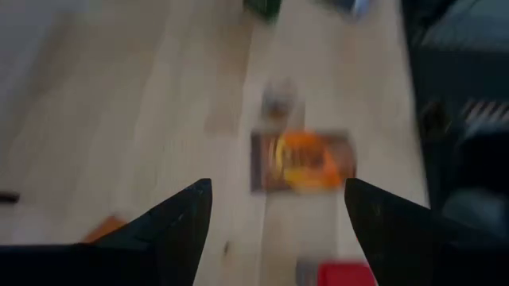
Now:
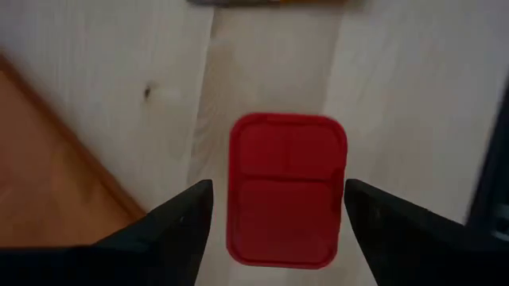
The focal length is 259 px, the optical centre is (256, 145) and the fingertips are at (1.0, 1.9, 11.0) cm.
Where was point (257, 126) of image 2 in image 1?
[332, 272]
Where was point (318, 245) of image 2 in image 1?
out of view
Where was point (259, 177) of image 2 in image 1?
out of view
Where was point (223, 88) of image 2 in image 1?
[275, 243]
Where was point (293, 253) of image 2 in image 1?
out of view
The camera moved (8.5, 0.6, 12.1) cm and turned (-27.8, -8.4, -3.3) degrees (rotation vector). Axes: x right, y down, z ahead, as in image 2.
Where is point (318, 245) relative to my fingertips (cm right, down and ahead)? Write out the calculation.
Match in image 1: out of view, so can't triangulate
Depth ≈ 10.6 cm
Right of the camera = (x − centre x) × depth / focal length = (318 − 256) × 10.6 / 259 = 2.5 cm
Down from the camera = (y − centre y) × depth / focal length = (245 − 145) × 10.6 / 259 = 4.1 cm
From the fingertips = (right, down, depth) − fingertips = (2.5, 4.1, 10.6) − (1.0, 1.9, 11.0) = (1.5, 2.2, -0.4) cm
Between the fingers? no
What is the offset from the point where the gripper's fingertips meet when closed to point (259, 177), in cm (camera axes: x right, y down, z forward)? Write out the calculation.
Match in image 1: out of view, so can't triangulate
Depth ≈ 10.3 cm
Right of the camera = (x − centre x) × depth / focal length = (259 − 256) × 10.3 / 259 = 0.1 cm
Down from the camera = (y − centre y) × depth / focal length = (177 − 145) × 10.3 / 259 = 1.3 cm
From the fingertips = (right, down, depth) − fingertips = (0.1, 1.3, 10.3) − (1.0, 1.9, 11.0) = (-0.9, -0.6, -0.7) cm
Between the fingers? yes
